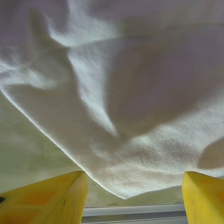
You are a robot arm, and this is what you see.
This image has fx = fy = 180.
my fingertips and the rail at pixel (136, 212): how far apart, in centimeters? 5.6 centimeters
